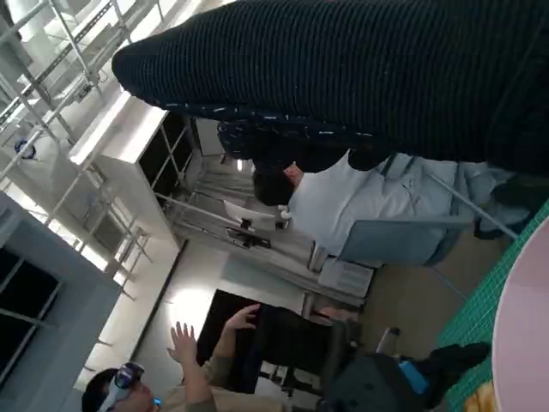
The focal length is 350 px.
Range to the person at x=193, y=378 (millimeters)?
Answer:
The camera sees the person at x=193, y=378 at a depth of 1003 mm.
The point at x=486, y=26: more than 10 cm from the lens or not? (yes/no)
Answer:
no
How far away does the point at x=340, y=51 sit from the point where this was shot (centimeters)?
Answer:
The distance between the lens and the point at x=340, y=51 is 7.6 cm.
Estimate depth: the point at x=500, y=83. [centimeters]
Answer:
The range from the camera to the point at x=500, y=83 is 6.6 cm.
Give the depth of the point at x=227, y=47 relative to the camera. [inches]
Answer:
Relative to the camera, the point at x=227, y=47 sits at a depth of 3.2 in.
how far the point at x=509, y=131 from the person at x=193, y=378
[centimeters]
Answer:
In the real scene, the point at x=509, y=131 and the person at x=193, y=378 are separated by 110.7 cm, point to point.
